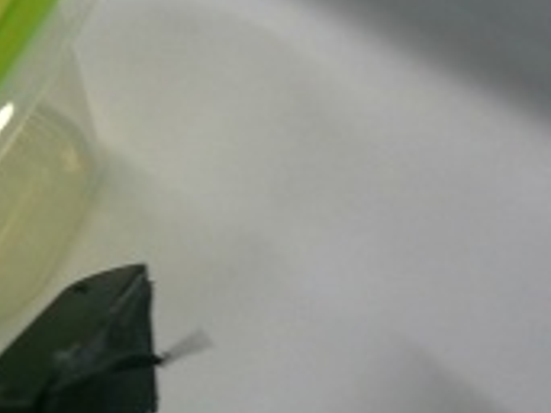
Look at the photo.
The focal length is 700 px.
Q1. Give me the range from the camera to the surface at (130, 198). Report lengths in centimetres. Just the number.
A1. 18.0

Q2. Give me the depth of the surface at (465, 179). Report lengths in centimetres. Just the number.
A2. 16.6

Q3. What distance is the surface at (539, 217) from the camera at, in centimetres? Just the number.
A3. 15.7

Q4. depth from camera for the surface at (310, 14)
Report lengths in centimetres. Just the number.
A4. 20.5

Q5. I want to know how far the surface at (542, 120) is from the camera. Report lengths in centimetres. Just the number.
A5. 17.1

Q6. What's the camera's distance to the surface at (214, 292), in centimetres? Just the number.
A6. 16.1

